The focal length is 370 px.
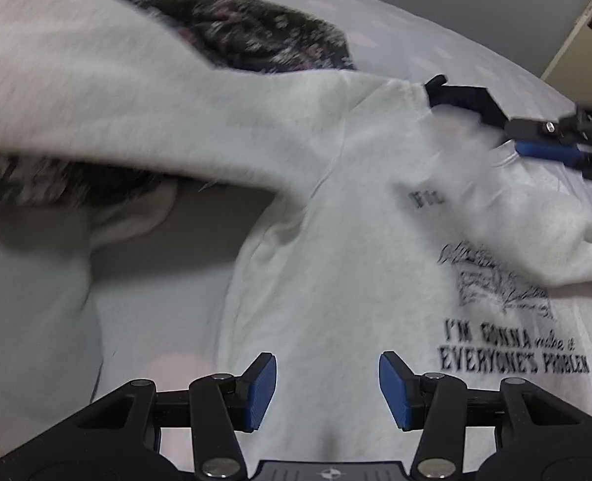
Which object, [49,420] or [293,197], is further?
[293,197]

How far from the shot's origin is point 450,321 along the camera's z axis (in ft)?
0.901

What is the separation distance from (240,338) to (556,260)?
0.365 meters

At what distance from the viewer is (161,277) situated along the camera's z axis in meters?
0.244

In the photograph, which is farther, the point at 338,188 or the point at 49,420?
the point at 338,188

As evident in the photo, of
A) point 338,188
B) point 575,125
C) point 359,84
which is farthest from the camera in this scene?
point 359,84

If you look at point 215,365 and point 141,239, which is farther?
point 141,239

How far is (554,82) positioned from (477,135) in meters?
1.833

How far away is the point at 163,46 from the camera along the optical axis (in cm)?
22.0

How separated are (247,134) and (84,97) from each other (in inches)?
4.79

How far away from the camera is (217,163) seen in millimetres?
200

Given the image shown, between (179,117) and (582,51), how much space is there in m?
2.270

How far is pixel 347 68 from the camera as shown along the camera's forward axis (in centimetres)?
48.0

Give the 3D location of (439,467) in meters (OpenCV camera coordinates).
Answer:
(0.026, 0.042, 0.055)

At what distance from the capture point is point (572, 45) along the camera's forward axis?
1.381 m

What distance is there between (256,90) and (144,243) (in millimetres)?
177

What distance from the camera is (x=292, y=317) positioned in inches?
9.43

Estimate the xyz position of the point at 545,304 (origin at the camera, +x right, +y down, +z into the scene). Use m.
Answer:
(0.264, 0.064, 0.321)

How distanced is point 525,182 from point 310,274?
0.377 m

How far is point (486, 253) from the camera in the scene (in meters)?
0.341

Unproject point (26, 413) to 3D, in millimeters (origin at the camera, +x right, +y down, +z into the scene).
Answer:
(-156, 92, 149)

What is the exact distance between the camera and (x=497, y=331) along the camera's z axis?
0.282m

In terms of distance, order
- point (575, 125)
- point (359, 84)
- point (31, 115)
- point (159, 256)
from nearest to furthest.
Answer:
1. point (31, 115)
2. point (575, 125)
3. point (159, 256)
4. point (359, 84)
